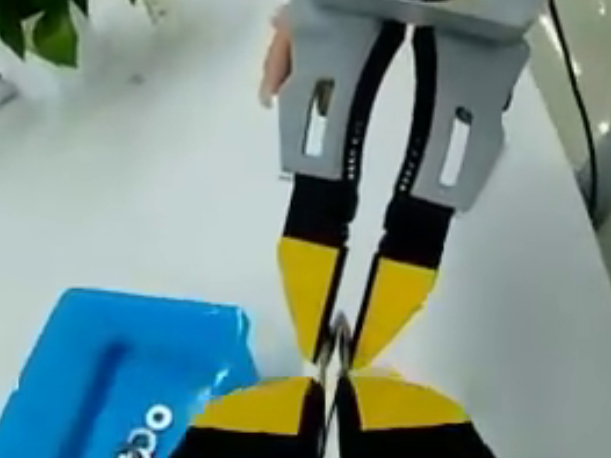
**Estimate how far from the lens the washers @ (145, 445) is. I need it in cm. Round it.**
25 cm.

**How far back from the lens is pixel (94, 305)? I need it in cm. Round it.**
28 cm.

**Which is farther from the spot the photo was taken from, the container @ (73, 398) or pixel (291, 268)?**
The container @ (73, 398).

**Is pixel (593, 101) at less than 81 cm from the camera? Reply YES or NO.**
NO.

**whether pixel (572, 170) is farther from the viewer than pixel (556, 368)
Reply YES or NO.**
YES.

